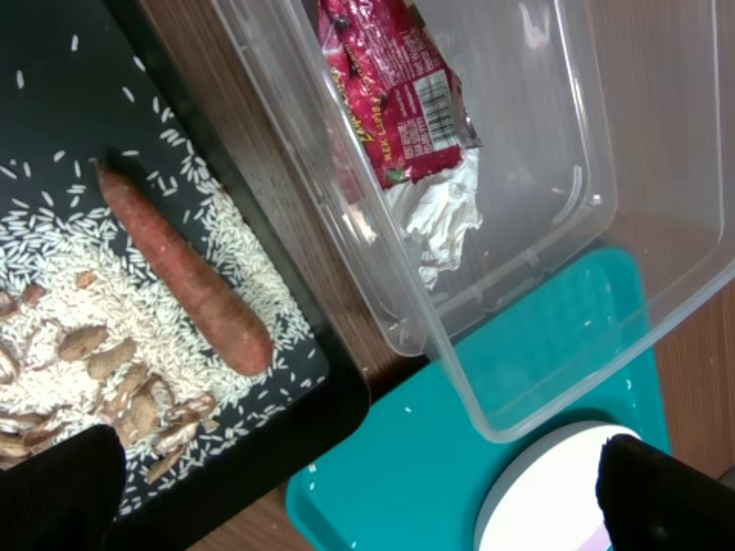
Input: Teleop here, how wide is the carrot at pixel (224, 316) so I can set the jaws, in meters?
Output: 0.020
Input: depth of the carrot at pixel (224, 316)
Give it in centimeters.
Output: 24.4
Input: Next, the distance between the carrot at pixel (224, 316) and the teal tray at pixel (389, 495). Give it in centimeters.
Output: 20.6
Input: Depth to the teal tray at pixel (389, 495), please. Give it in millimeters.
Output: 366
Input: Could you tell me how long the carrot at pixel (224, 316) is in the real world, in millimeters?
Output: 125
